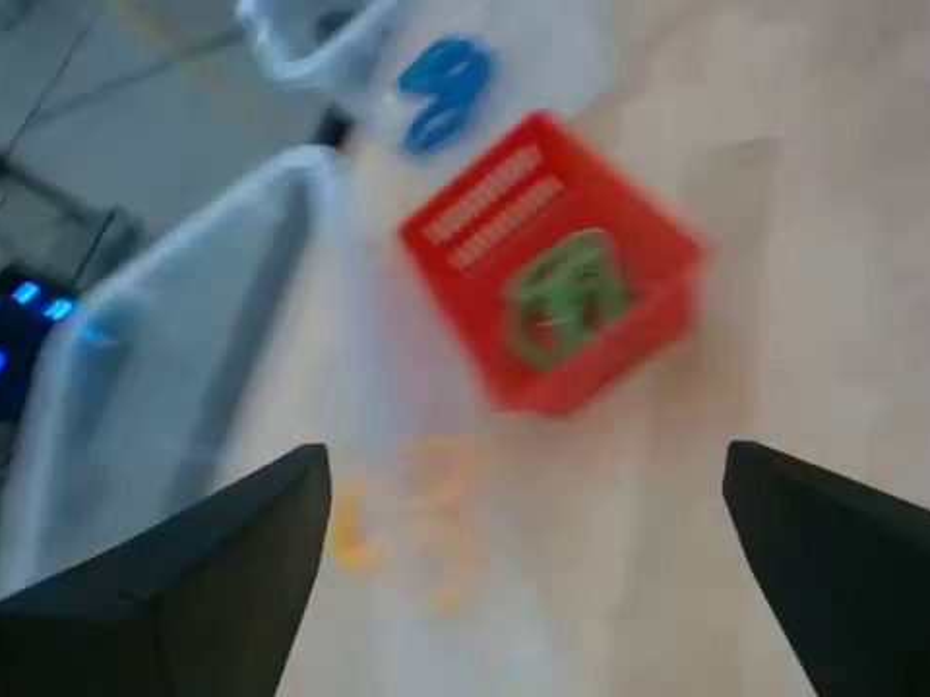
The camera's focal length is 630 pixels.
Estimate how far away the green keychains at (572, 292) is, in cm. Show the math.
Physical size ≈ 7.3 cm
Edges: (508, 341), (616, 260)
Size in the image = √((616 − 508)² + (341 − 260)²) = 135 px
Depth = focal length × physical size ÷ size in the image = 630 × 7.3 ÷ 135 = 34.1 cm
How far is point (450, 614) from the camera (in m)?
0.31
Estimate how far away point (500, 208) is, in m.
0.37
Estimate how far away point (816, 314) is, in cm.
28.5
